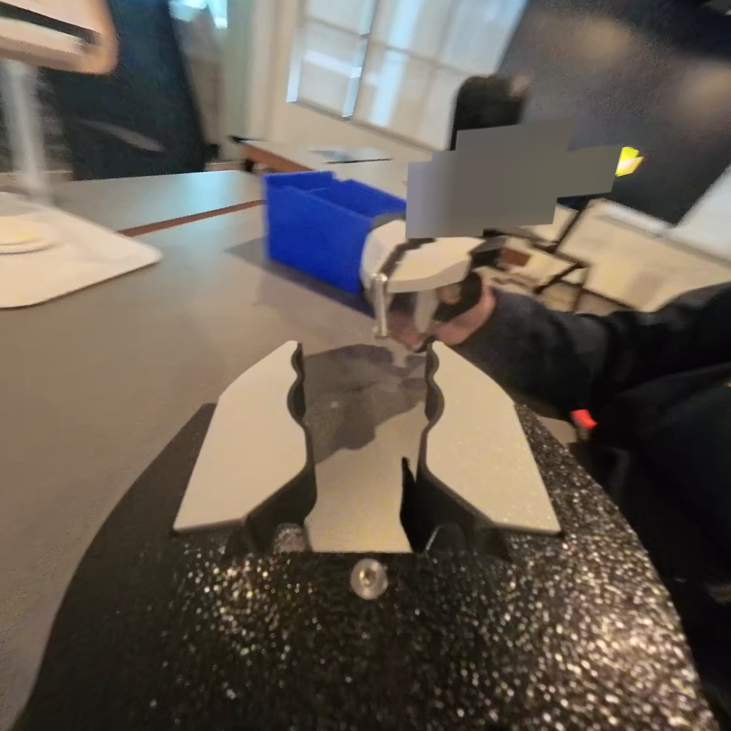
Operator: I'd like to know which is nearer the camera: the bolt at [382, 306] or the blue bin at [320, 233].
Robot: bolt
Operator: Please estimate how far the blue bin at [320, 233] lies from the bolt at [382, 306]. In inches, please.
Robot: 11.3
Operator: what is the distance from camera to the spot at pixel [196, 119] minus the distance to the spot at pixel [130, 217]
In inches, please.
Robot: 27.6
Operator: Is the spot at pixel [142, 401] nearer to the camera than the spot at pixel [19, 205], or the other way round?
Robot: spot at pixel [142, 401]
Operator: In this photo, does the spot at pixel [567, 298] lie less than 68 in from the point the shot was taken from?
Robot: no
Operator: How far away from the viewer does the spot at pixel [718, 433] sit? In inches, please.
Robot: 8.4
